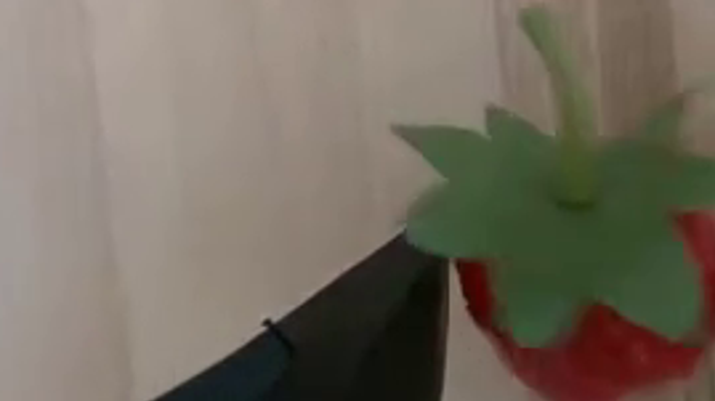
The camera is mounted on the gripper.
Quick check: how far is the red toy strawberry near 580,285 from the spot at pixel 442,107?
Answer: Around 4.1 cm.
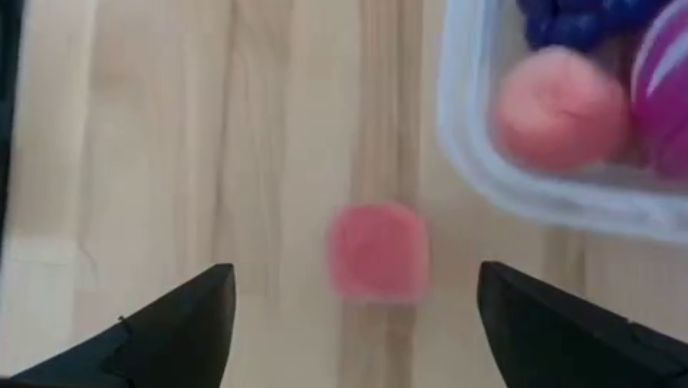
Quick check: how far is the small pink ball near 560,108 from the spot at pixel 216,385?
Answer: Around 9.8 cm.
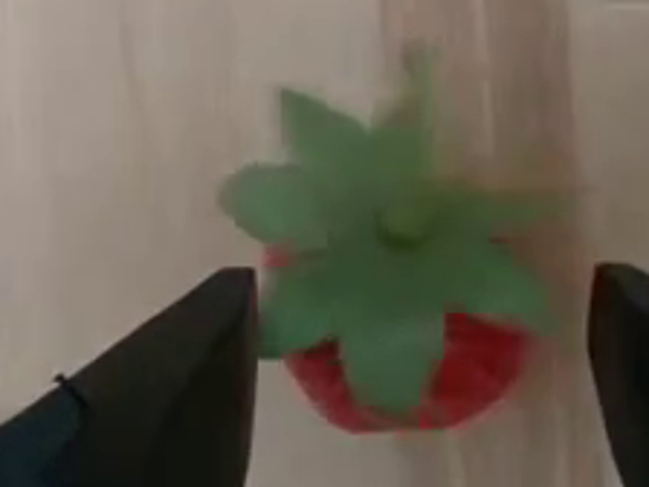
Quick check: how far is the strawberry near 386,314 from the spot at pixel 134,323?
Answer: Around 4.8 cm.
